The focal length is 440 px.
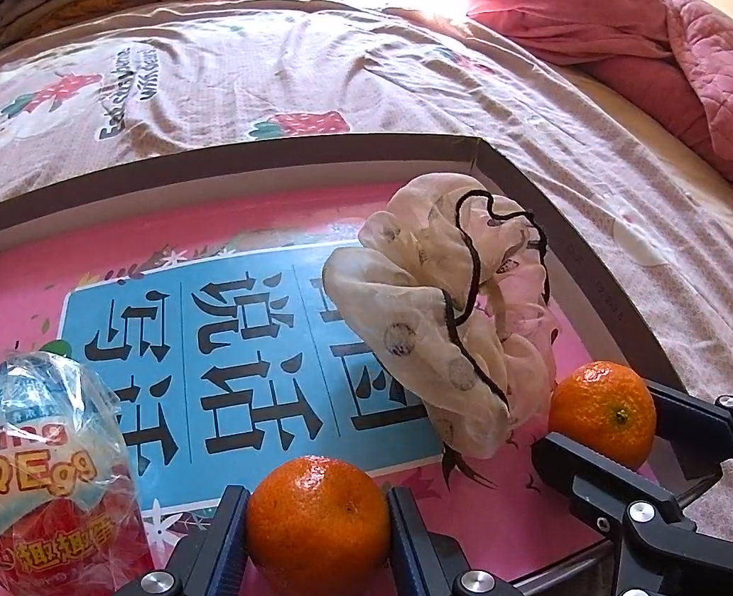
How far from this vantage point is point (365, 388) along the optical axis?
6.11 inches

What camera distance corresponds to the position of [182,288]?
17.9cm

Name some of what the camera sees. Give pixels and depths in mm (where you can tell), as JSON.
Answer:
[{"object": "shallow box lid", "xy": [216, 156], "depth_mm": 217}, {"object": "red quilt", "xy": [720, 91]}, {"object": "mandarin", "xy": [319, 528], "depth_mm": 88}, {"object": "wrapped toy egg", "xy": [52, 489], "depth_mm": 73}]

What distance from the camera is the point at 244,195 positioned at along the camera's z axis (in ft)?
0.75

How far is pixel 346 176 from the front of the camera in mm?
244

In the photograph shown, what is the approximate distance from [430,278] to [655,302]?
18.5 cm

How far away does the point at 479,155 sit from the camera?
0.844 ft

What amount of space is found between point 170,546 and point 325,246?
146 millimetres

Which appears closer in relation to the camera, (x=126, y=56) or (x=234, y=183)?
(x=234, y=183)

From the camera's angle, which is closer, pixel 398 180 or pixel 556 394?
pixel 556 394

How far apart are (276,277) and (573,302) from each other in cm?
13.9

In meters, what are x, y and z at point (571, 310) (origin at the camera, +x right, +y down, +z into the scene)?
(0.099, 0.002, 0.196)

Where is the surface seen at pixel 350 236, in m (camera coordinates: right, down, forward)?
(-0.007, -0.030, 0.214)

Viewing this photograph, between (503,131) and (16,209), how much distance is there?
0.35 m

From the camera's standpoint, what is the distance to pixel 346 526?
0.294 ft

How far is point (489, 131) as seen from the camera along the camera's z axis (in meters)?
0.34

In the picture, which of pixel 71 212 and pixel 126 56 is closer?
pixel 71 212

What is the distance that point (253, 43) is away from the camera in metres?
0.43
